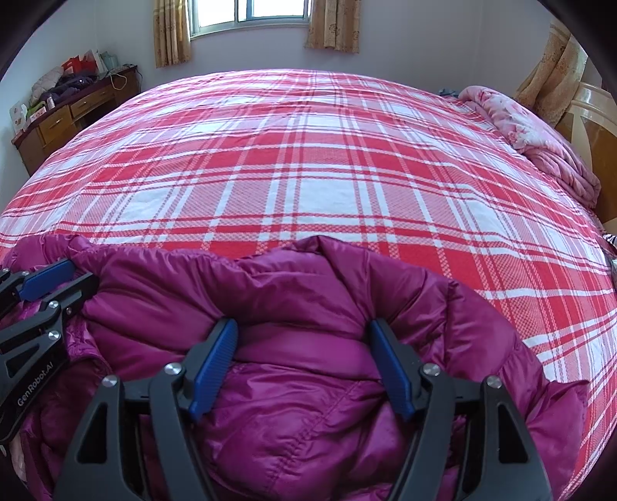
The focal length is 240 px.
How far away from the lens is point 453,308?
102 millimetres

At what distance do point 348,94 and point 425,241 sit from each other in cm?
45.2

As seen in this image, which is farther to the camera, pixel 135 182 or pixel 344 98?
pixel 344 98

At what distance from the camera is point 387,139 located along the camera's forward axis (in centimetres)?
26.2

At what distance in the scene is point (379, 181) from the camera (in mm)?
197

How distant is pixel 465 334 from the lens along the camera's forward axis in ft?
0.301

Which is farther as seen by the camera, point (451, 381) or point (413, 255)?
point (413, 255)

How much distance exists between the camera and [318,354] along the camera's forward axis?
98 mm

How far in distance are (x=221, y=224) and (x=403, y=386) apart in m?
0.144

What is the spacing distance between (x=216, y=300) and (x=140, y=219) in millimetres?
119

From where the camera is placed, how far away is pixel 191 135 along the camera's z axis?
25.9cm

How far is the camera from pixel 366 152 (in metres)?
0.231

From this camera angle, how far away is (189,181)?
19.1cm

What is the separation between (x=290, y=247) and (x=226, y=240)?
49 millimetres

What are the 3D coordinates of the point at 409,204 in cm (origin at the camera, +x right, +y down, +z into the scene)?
(9.1, -5.0, 17.9)

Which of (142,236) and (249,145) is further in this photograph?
(249,145)

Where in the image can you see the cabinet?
(73, 112)

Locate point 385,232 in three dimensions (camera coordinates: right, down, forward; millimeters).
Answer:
(60, -23, 158)
